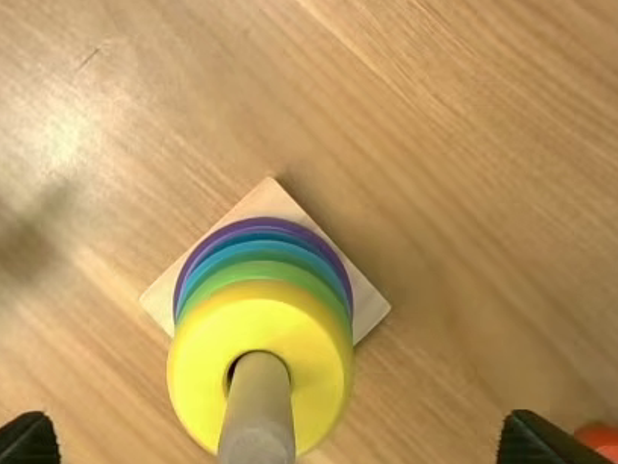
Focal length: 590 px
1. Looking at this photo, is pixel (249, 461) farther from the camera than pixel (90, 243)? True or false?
false
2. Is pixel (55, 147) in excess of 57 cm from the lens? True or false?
false
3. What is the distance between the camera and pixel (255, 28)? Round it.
28 cm
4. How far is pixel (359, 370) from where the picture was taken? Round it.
29 cm
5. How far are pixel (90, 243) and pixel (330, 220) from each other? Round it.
12 cm
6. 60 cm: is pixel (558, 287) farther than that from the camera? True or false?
false
